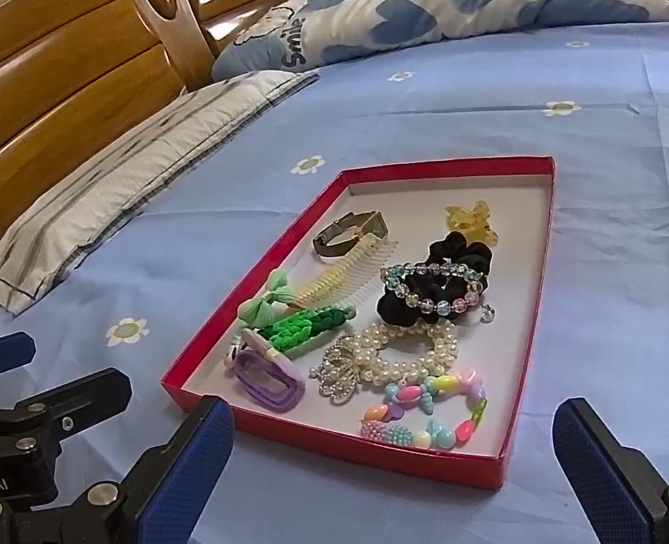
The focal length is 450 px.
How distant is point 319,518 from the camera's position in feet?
0.63

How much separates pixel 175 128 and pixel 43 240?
0.32 m

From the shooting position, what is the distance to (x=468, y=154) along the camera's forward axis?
44.5cm

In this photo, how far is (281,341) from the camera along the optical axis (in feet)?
0.95

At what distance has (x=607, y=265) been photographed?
0.26m

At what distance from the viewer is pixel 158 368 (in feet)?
1.07

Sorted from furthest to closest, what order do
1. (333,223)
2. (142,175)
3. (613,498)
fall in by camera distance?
(142,175) > (333,223) > (613,498)

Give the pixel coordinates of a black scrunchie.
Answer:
[439,288]

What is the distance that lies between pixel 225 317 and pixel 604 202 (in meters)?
0.31

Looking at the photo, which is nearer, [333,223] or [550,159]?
[550,159]

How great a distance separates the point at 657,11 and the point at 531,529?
89.8 cm

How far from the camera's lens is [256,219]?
0.48 metres

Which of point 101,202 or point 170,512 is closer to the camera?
point 170,512

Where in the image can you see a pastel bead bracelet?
(428, 412)

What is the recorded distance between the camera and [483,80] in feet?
1.99

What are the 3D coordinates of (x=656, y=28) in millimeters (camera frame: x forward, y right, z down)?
(579, 575, -460)

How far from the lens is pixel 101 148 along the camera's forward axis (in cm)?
97.5

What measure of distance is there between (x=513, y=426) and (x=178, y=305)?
31.4cm

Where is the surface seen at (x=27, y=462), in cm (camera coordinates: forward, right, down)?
(9.9, -9.0, 5.3)

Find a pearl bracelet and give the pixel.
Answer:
[417,346]
